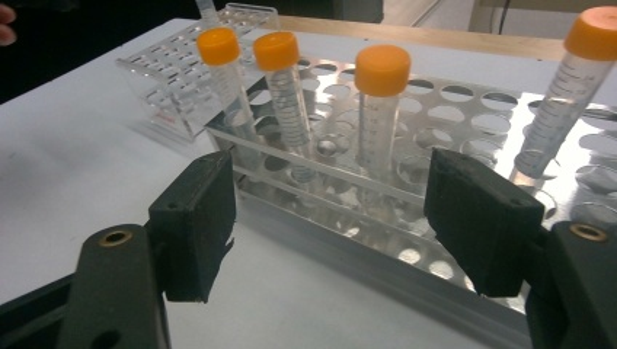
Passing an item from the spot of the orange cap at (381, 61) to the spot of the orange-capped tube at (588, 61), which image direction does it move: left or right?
right
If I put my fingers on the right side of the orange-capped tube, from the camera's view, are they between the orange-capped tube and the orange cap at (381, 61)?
no
